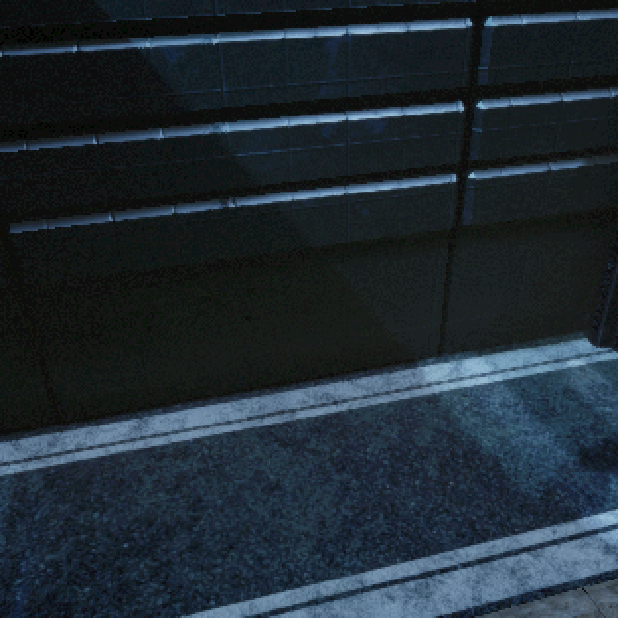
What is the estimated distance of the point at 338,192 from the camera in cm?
840

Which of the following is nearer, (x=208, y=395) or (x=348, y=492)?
(x=348, y=492)

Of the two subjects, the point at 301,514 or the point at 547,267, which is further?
the point at 547,267

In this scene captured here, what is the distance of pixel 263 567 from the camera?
6.79 meters

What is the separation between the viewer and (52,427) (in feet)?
29.7

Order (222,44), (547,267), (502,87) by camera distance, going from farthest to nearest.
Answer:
(547,267)
(502,87)
(222,44)

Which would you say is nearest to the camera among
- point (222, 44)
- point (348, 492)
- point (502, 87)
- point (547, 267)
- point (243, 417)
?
point (222, 44)

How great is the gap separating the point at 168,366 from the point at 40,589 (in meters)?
3.45

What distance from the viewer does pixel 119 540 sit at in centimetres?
718

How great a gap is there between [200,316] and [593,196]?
600cm

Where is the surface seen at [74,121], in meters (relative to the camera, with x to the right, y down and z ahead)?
(-2.61, -2.05, 7.18)

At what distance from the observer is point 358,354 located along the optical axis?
32.5ft

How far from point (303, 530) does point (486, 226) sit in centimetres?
505

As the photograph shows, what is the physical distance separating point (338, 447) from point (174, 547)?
258cm

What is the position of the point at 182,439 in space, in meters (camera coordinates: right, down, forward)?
(-1.77, 1.86, 8.75)

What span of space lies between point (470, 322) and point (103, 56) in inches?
256

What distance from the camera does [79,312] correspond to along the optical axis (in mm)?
8404

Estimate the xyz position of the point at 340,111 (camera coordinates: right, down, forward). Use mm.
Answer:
(393, -2409, 8031)

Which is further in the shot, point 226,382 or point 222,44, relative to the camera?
point 226,382

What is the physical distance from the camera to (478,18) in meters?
8.07

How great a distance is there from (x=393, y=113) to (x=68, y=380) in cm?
566

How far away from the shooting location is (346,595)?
6444 mm

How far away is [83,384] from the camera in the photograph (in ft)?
29.2
